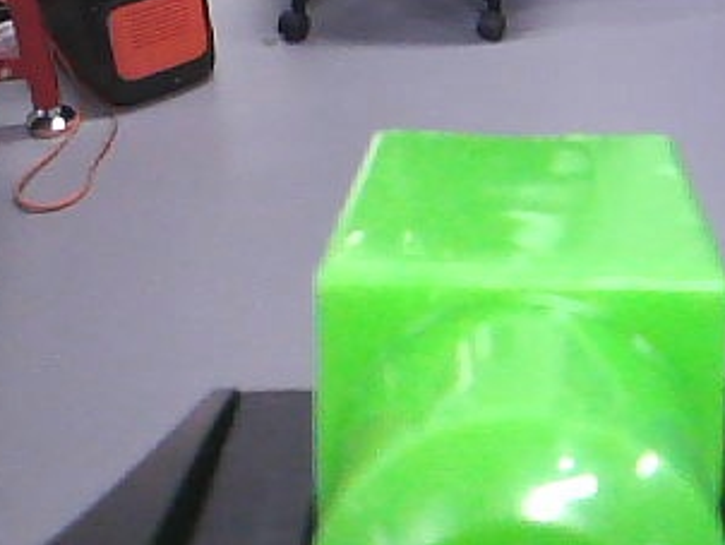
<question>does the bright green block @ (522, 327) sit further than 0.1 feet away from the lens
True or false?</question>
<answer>true</answer>
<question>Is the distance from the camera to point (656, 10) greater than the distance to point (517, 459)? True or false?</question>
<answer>true</answer>
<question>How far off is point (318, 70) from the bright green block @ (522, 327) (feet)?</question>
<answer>6.9 feet</answer>
